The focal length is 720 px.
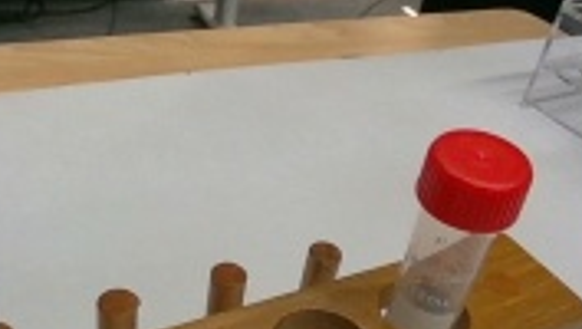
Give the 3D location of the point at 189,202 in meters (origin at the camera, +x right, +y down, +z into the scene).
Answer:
(-0.047, 0.018, 0.331)

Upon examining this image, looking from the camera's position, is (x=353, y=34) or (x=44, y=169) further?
(x=353, y=34)

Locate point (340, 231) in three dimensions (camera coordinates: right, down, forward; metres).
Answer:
(0.023, 0.032, 0.332)

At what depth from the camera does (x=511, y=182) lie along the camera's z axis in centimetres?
13.8

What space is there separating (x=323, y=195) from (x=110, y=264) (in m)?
0.12

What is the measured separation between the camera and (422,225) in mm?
147

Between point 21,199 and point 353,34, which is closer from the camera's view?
point 21,199

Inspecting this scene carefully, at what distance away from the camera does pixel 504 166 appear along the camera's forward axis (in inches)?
5.58

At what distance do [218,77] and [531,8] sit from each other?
111.6 cm

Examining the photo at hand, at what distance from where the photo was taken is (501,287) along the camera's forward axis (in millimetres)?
185

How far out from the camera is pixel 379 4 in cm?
238.2

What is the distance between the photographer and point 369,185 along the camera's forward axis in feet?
1.21

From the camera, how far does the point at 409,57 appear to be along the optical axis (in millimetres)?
514

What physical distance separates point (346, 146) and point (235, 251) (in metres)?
0.12

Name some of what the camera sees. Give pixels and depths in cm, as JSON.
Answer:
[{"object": "red screw cap", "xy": [471, 176], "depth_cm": 13.7}]

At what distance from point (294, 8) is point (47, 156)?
196.4 cm

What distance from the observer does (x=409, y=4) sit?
7.971 ft

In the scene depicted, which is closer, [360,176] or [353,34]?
[360,176]
